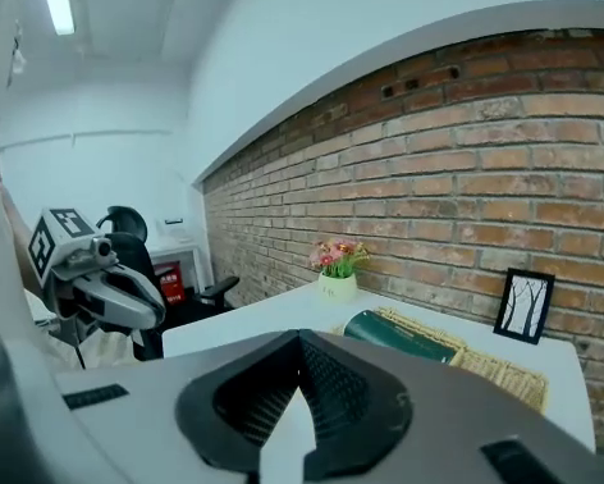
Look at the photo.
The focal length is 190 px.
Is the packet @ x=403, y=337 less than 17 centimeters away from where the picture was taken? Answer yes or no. No.
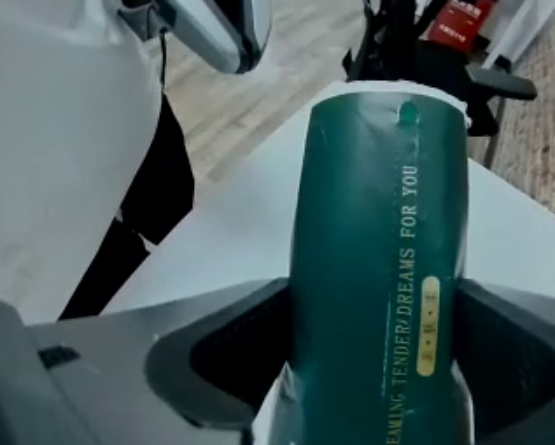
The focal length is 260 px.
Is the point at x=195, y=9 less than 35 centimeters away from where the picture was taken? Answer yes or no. Yes.
